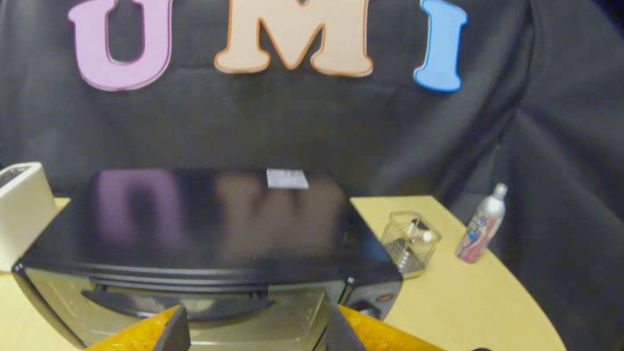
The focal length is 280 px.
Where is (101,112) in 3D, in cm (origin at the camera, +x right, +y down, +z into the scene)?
(-48.5, -18.9, 52.6)

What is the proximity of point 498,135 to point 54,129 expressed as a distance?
132.5cm

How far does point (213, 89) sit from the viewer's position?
0.57 m

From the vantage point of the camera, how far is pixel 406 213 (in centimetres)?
54.0

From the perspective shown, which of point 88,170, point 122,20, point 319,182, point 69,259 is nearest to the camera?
point 69,259

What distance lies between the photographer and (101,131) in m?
0.55

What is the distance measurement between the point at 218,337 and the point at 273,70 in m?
0.57

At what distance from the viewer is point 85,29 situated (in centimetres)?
41.5

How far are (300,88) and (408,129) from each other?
1.016 ft

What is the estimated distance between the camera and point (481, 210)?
0.50 meters

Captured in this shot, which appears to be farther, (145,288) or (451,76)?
(451,76)

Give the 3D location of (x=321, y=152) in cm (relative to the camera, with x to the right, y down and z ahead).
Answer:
(2.6, -6.5, 70.2)

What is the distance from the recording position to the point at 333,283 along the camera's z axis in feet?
0.62

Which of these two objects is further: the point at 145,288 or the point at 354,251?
the point at 354,251

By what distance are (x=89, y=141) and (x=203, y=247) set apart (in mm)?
602

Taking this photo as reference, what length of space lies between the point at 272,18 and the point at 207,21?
0.450 ft

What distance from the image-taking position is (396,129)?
0.71 metres

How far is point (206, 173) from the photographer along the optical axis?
12.88 inches

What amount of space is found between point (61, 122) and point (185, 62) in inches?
14.72

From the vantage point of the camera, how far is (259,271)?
0.602 feet

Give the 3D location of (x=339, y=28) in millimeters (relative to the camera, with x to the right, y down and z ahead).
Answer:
(76, -377, 556)

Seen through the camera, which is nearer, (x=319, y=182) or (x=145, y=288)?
(x=145, y=288)

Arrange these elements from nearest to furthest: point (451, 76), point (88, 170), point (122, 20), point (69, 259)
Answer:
point (69, 259) → point (122, 20) → point (88, 170) → point (451, 76)
